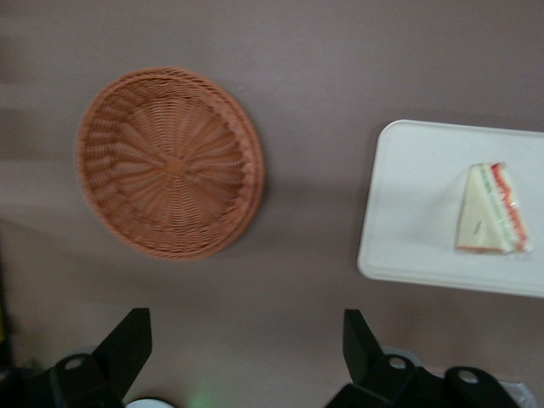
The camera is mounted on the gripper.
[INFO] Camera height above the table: 0.538 metres.
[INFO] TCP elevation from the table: 0.395 metres.
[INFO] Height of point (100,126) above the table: 0.041 metres.
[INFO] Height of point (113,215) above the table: 0.040 metres.
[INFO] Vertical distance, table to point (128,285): 0.000 metres.
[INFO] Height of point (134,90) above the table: 0.042 metres.
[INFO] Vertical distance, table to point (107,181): 0.026 metres.
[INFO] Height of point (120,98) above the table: 0.044 metres.
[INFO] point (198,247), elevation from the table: 0.044 metres.
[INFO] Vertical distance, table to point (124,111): 0.026 metres.
